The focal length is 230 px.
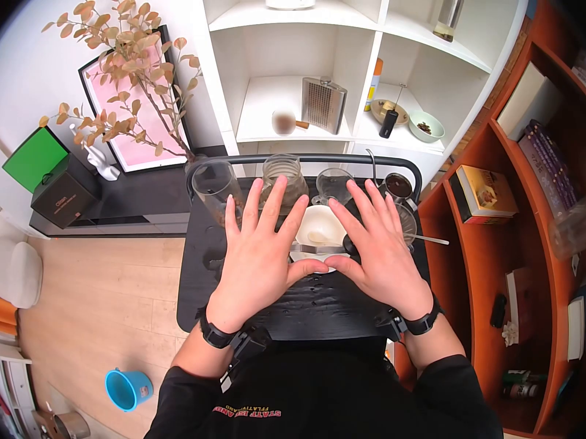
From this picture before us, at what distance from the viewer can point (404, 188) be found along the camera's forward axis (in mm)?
480

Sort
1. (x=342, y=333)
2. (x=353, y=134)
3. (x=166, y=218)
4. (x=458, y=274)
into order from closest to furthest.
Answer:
(x=342, y=333), (x=353, y=134), (x=458, y=274), (x=166, y=218)

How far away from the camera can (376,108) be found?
63.3 centimetres

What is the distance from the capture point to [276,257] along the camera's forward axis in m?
0.25

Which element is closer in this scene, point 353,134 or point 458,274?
point 353,134

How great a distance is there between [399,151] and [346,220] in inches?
20.82

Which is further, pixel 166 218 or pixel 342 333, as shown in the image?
pixel 166 218

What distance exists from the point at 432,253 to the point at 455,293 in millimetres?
244

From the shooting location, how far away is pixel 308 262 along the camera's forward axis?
0.26 metres

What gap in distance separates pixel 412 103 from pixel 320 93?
0.52 m

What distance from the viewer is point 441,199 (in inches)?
28.67

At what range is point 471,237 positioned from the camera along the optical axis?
0.61 metres

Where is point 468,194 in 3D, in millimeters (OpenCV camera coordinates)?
(578, -89, 570)

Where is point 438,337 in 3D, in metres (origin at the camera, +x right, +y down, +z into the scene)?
(0.220, 0.173, 0.250)

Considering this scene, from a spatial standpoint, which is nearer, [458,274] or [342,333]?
[342,333]

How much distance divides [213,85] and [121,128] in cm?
41.3

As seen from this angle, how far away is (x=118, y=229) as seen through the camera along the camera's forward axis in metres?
1.16

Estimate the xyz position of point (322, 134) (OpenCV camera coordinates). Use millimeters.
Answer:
(88, -253, 632)

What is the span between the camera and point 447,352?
250mm

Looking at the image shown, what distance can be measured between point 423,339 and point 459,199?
58.9 centimetres

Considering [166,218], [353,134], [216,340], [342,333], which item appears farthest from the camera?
[166,218]

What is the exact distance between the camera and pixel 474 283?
20.90 inches

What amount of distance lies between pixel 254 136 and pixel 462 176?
2.294 ft
